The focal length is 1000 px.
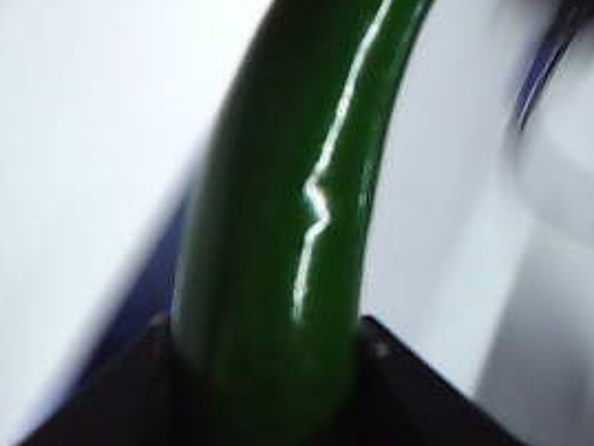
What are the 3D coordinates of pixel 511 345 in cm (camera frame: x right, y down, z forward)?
(8.8, 5.0, 42.0)

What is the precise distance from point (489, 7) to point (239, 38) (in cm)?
13.2

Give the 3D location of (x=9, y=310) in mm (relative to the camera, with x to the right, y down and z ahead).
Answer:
(-90, 27, 314)

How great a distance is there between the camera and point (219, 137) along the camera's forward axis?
0.376 feet

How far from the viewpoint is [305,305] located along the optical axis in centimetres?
10.8

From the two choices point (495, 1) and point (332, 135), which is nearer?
point (332, 135)

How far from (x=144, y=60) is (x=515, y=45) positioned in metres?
0.185

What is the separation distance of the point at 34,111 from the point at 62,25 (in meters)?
0.034

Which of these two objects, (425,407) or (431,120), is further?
(431,120)

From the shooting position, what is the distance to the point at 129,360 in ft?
0.383

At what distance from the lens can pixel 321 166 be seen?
0.360ft

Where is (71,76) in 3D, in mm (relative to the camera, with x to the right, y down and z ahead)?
(-77, -50, 339)

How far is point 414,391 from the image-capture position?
0.109m

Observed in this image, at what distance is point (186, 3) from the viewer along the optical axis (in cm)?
37.1

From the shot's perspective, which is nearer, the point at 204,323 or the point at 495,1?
the point at 204,323

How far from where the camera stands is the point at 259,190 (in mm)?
109

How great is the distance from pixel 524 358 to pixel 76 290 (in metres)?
0.194

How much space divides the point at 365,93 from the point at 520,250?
0.333 m

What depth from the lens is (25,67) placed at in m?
0.331

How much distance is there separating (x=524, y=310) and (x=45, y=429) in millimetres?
349

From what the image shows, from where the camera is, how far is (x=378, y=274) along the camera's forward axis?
0.391 meters
